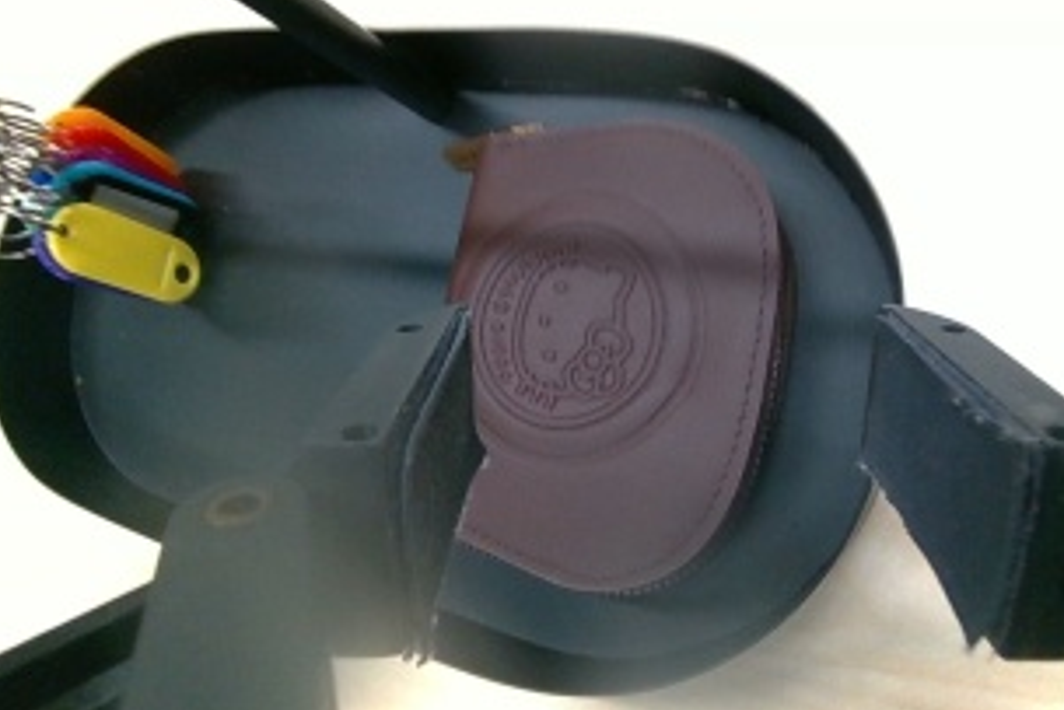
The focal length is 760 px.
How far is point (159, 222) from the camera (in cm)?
24.8
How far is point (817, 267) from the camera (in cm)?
18.0
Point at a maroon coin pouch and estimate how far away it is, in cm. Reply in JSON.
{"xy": [624, 368], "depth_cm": 17.2}
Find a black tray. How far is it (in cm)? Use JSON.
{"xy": [71, 403], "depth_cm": 26.9}
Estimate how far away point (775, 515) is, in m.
0.173
